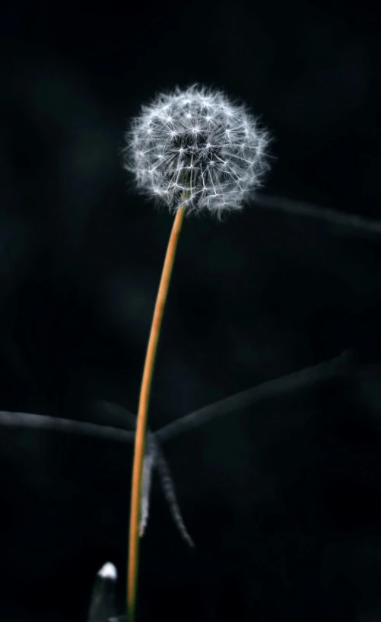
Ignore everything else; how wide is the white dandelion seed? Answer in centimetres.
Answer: 4.5
